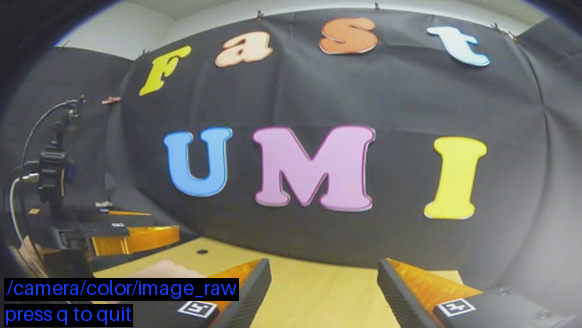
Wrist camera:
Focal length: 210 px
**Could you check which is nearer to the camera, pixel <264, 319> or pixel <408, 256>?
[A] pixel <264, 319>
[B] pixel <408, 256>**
A

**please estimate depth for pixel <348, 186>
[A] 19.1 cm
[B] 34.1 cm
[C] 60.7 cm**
C

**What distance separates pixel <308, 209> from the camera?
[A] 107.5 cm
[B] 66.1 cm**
B

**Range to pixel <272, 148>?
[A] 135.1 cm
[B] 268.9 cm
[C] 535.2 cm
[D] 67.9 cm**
D

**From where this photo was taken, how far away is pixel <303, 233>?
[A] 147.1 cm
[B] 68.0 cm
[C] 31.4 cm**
B

